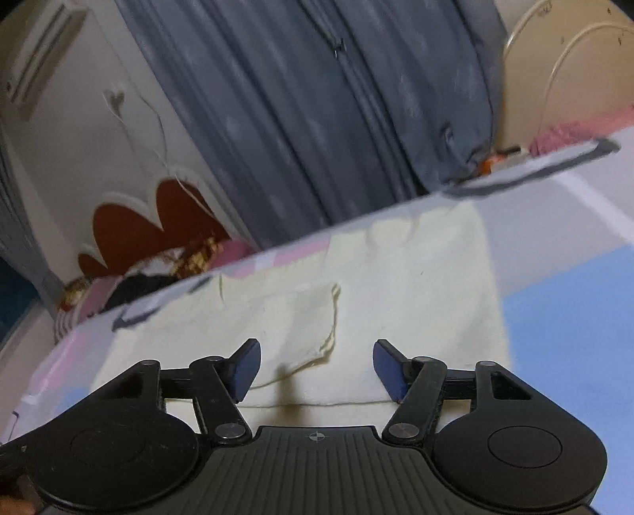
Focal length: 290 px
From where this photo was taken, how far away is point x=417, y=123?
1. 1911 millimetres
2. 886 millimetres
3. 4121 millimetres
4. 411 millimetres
2.
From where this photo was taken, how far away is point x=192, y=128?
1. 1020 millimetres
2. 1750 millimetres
1.
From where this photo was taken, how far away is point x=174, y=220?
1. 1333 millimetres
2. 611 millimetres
1.
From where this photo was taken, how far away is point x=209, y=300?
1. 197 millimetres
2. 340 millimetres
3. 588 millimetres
2.
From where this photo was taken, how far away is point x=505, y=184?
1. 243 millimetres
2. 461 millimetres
1.
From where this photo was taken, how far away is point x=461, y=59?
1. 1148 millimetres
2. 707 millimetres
2.
